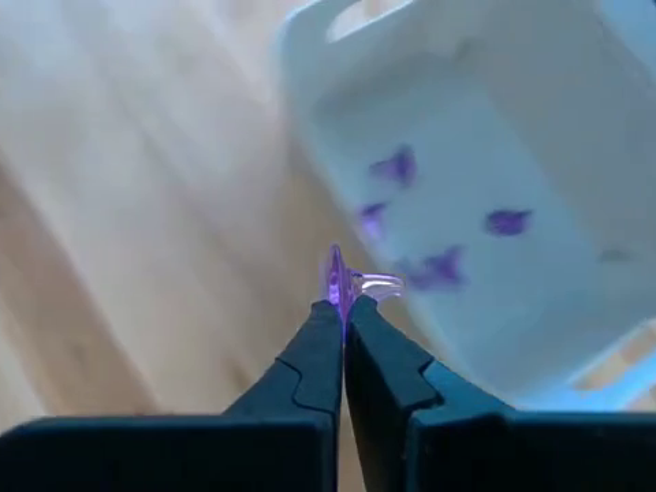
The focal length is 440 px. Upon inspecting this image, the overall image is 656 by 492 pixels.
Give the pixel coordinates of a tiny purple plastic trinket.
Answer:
[340, 284]

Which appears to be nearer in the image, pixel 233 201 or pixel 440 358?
pixel 440 358

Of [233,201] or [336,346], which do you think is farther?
[233,201]

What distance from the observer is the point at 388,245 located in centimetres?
24.7

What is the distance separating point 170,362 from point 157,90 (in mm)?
151

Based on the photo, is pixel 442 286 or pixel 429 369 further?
pixel 442 286

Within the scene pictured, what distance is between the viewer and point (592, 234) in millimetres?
260

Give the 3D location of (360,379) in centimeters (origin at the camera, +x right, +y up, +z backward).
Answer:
(0.6, -2.5, -8.4)

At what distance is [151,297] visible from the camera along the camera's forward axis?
0.225 m

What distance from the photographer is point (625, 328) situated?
0.682ft

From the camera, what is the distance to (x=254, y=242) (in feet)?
0.783

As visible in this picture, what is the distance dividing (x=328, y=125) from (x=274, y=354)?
13.1 cm

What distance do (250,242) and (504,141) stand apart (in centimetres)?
16.1

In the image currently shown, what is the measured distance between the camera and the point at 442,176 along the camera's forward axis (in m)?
0.259

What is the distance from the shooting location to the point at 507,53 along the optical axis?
24.4 centimetres

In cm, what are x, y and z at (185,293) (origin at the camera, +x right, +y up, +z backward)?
(-7.5, -2.5, -22.8)

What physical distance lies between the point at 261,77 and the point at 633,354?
261 mm

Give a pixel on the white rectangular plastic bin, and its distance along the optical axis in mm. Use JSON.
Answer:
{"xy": [515, 178], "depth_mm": 267}

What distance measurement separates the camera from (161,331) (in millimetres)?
222
